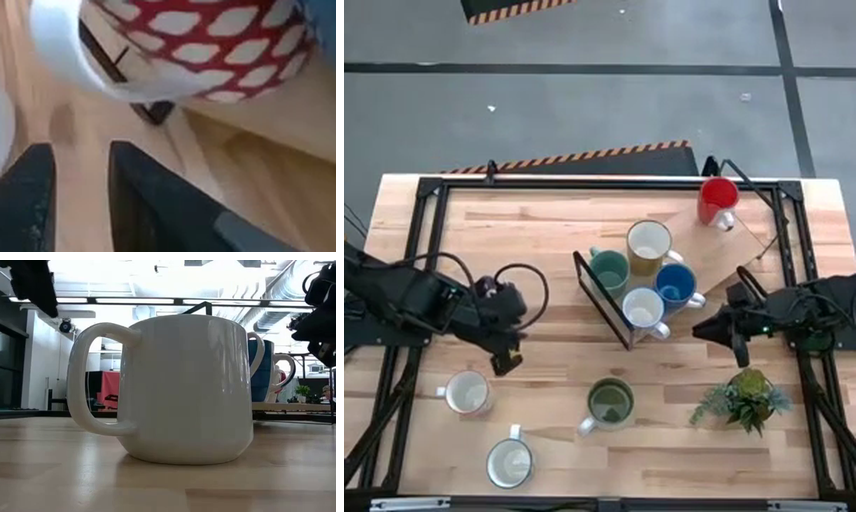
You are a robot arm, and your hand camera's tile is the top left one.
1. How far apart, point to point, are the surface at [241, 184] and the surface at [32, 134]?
The surface at [32, 134] lies at a distance from the surface at [241, 184] of about 12.8 cm.
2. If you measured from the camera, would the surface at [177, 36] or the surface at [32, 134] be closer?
Weighing the surface at [177, 36] against the surface at [32, 134] for camera distance, the nearer is the surface at [177, 36].
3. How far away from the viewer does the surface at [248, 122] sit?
The z-distance from the camera to the surface at [248, 122] is 22.4 cm.
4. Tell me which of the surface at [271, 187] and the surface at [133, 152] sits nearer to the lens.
From the camera's viewpoint, the closer of the surface at [271, 187] and the surface at [133, 152] is the surface at [133, 152].
